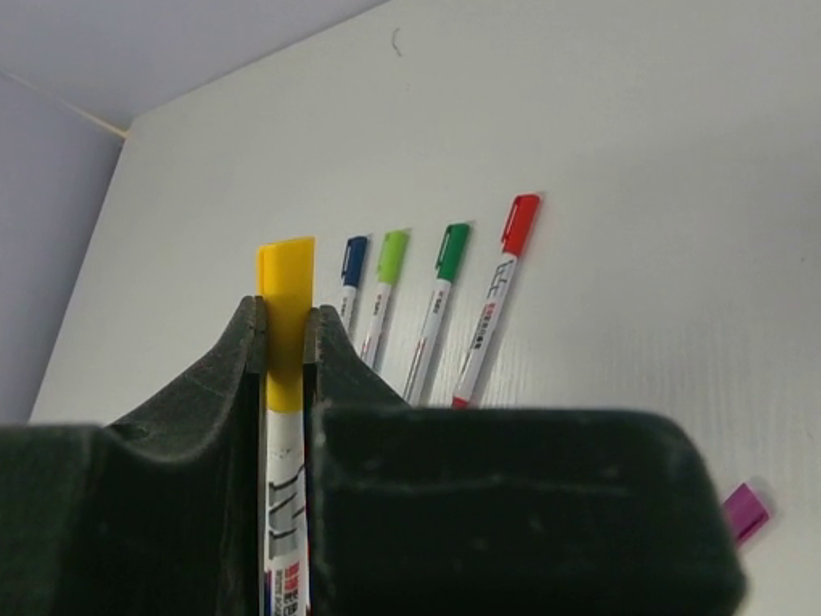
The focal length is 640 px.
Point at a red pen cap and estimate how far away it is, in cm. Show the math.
Position in the image: (527, 203)
Endpoints: (510, 251), (529, 195)
Apparent size = sqrt((529 - 510)**2 + (251 - 195)**2) = 59 px
Physical size ~ 3.8 cm
Depth = focal length * physical size / apparent size = 640 * 3.8 / 59 = 41.2 cm
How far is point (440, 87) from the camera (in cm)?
50.0
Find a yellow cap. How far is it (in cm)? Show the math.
Position in the image: (284, 262)
Endpoints: (286, 242), (286, 410)
Apparent size = 410 - 242 = 168 px
Physical size ~ 4.0 cm
Depth = focal length * physical size / apparent size = 640 * 4.0 / 168 = 15.2 cm
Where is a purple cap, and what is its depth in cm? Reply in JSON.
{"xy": [746, 512], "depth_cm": 3.1}
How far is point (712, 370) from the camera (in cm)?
29.8
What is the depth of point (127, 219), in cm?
78.5
